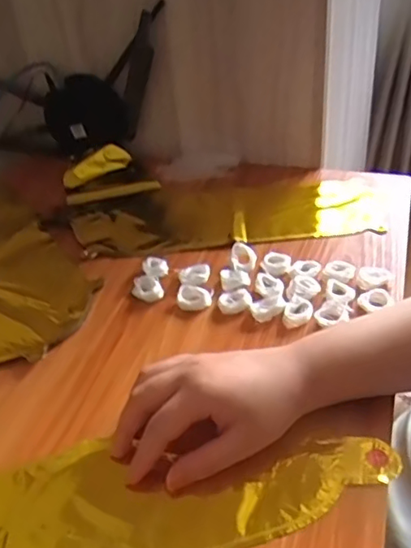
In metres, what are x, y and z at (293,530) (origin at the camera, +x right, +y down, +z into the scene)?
(0.056, 0.162, 0.351)

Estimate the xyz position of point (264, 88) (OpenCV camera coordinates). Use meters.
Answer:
(0.072, -0.225, 0.684)

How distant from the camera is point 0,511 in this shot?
14.89 inches

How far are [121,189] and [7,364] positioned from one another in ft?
0.98

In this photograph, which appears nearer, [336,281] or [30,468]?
[30,468]

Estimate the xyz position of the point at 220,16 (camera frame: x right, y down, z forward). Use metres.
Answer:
(0.018, -0.297, 0.650)

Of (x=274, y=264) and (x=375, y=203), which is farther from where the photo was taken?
(x=375, y=203)

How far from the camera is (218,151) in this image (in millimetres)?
755

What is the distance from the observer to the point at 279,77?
0.67 metres

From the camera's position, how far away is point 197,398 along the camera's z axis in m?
0.37

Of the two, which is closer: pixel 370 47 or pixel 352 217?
pixel 352 217

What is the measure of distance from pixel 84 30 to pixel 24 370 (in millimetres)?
461

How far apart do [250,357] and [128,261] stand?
0.22 metres

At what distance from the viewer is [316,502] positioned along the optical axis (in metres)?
0.37

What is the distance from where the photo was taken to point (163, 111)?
740mm

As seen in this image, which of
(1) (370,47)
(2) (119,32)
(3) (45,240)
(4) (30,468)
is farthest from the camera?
(1) (370,47)

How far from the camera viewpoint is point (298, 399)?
388 mm

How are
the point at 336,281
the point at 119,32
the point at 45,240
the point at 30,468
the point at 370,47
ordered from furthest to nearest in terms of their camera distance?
the point at 370,47, the point at 119,32, the point at 45,240, the point at 336,281, the point at 30,468

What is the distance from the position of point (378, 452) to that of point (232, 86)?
47.5cm

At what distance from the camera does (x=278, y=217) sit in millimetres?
713

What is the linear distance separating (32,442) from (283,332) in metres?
0.23

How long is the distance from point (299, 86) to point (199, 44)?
130 millimetres

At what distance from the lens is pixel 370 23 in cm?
130.8
